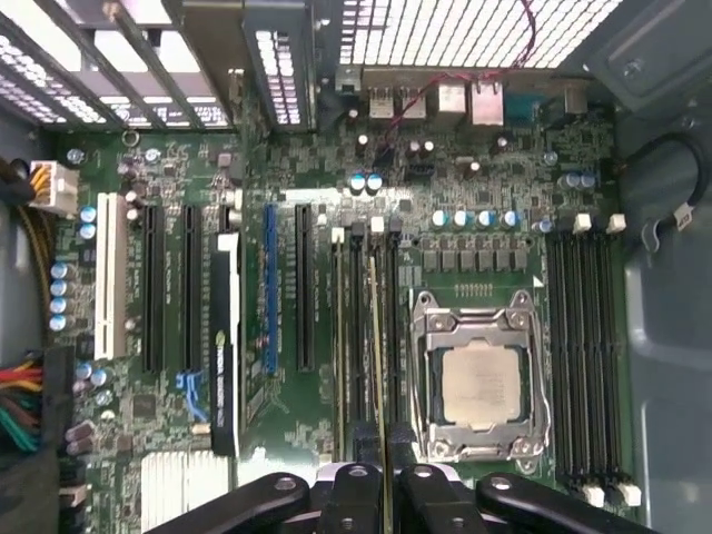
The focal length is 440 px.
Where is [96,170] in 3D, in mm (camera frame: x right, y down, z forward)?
(-143, -57, 242)

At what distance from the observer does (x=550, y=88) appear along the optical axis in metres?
0.24

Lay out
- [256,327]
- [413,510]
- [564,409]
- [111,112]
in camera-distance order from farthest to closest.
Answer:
1. [564,409]
2. [111,112]
3. [256,327]
4. [413,510]

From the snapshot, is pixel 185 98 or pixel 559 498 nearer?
pixel 559 498

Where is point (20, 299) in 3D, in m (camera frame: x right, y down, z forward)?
(-0.168, 0.013, 0.219)

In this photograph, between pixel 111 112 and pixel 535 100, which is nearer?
pixel 111 112

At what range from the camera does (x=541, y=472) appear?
0.25 meters

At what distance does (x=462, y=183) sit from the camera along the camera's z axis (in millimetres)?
255

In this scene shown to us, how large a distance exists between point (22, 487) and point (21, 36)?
0.18 m

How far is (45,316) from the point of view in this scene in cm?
23.0

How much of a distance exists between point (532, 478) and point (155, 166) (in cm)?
27.5

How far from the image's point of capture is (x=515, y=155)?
259 mm

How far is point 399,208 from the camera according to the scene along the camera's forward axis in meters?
0.25

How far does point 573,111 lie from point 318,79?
0.453 feet

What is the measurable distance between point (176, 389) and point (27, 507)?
77 millimetres

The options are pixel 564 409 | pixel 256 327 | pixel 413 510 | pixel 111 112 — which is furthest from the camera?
pixel 564 409

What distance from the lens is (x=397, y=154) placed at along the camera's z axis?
252 mm

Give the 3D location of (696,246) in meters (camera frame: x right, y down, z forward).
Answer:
(0.168, -0.013, 0.213)

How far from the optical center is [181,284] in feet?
0.79

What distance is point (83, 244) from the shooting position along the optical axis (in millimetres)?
236

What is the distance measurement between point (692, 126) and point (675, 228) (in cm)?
5.0

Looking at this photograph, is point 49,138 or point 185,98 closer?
point 185,98

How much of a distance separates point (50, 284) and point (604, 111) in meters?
0.33
